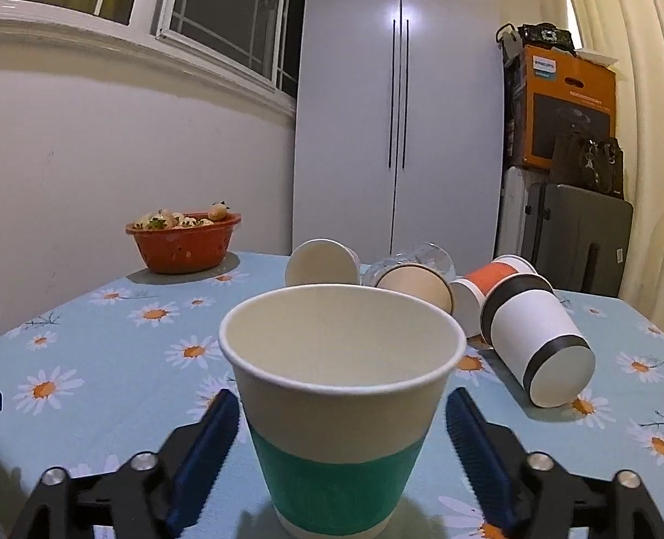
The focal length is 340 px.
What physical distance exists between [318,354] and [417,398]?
0.061 m

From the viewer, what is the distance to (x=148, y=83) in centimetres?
69.4

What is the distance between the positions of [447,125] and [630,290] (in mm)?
1057

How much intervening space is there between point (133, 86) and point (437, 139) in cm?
127.1

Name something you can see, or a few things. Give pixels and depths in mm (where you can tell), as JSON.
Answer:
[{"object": "teal band", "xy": [341, 496]}, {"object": "daisy tablecloth", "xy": [122, 384], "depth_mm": 198}, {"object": "clear glass", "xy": [415, 256]}]

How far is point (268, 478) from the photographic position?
0.096m

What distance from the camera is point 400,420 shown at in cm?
7.5

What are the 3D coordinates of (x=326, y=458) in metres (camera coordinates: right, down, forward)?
(-0.002, 0.048, 0.077)

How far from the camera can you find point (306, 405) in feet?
0.231

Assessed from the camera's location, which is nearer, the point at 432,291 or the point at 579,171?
the point at 432,291

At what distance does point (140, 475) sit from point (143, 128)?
0.899m

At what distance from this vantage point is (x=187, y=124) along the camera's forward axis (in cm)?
89.4

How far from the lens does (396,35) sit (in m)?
1.368

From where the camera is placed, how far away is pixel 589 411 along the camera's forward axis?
0.174 m

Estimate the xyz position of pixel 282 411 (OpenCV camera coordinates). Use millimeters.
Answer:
(-12, 33, 74)

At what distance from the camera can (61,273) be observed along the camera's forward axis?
545 millimetres

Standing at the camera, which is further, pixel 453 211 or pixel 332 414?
pixel 453 211
